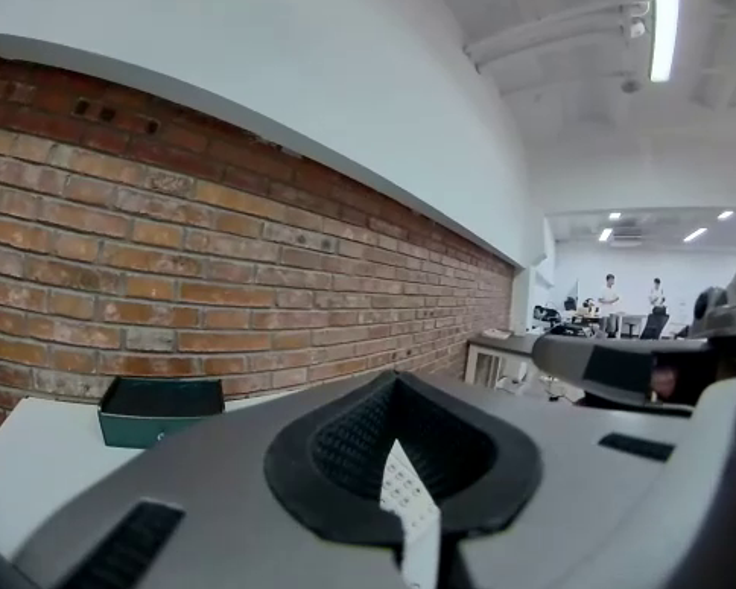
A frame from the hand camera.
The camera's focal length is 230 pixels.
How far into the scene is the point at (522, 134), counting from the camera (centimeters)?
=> 217.6 centimeters
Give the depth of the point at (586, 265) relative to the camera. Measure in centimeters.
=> 483.1 centimeters
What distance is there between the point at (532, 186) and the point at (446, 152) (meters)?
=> 2.344 meters
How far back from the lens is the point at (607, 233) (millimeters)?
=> 4206 millimeters
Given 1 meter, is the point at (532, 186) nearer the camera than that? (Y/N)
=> N
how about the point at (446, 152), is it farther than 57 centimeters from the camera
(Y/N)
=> Y
